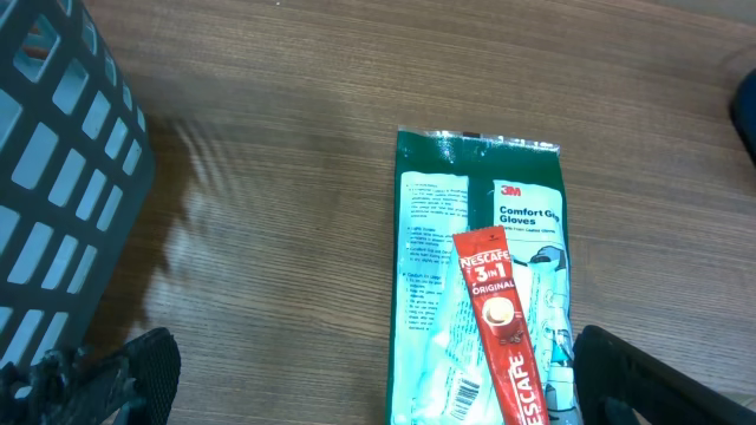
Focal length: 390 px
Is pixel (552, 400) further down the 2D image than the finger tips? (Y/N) Y
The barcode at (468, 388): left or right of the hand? Right
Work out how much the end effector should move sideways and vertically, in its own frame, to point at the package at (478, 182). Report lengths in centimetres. Right by 7.6 centimetres, down by 3.5 centimetres
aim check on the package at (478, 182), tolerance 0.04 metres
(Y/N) N
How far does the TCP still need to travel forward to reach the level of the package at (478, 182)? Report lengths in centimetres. 20.3 centimetres
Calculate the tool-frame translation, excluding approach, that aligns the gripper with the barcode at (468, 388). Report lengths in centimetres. Right by 5.2 centimetres, down by 11.7 centimetres
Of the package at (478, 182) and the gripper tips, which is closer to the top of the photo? The package at (478, 182)
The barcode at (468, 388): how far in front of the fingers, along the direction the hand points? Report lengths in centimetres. 8.3 centimetres
